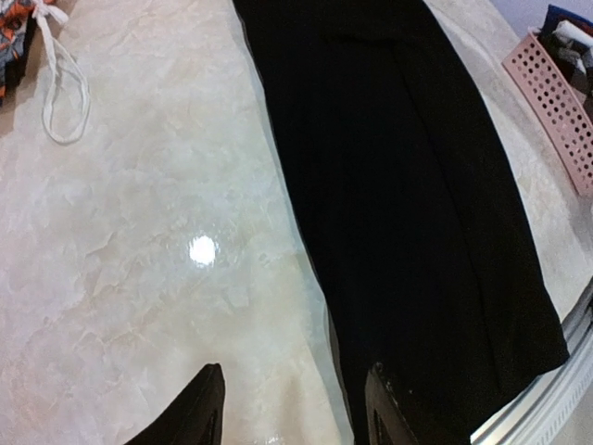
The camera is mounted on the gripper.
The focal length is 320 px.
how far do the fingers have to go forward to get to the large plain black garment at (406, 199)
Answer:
7.1 inches forward.
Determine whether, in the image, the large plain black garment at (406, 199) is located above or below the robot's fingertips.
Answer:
Above.
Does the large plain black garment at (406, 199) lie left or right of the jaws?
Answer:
Right.
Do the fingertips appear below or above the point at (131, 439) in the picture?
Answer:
Above.
